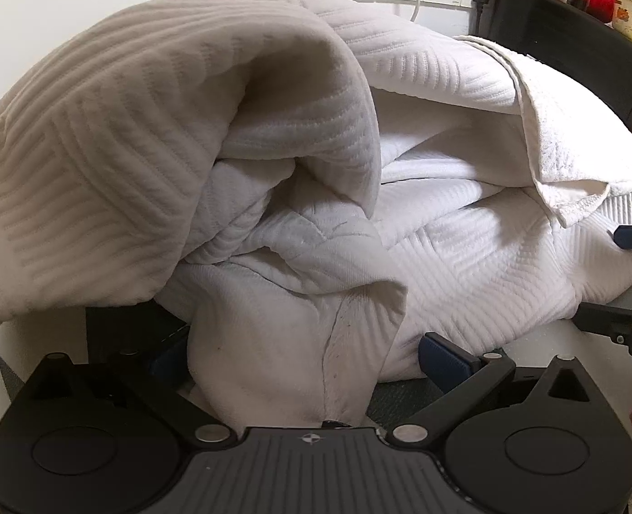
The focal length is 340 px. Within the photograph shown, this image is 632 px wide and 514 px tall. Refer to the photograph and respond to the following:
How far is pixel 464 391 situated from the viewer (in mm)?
77

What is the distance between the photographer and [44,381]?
0.07 m

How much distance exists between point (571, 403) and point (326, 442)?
0.06m

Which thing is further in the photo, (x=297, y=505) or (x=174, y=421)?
(x=174, y=421)

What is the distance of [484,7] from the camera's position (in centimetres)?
45.0

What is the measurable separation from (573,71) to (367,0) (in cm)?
41.4

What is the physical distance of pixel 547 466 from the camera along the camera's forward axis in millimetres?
44

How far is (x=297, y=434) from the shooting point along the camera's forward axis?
0.06m

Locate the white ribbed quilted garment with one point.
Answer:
(467,243)

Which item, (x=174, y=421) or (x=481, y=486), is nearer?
(x=481, y=486)

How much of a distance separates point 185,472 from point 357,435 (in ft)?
0.11

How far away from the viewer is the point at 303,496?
0.05m

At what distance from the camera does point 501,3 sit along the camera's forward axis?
1.373ft

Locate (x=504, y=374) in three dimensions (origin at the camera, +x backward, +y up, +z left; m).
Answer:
(-0.083, -0.034, -0.054)

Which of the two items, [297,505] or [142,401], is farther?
[142,401]

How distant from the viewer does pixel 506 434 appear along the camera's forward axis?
0.06 m

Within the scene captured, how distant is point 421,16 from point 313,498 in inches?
24.87

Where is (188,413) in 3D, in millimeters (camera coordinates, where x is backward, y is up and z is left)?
(-68, -36, 29)
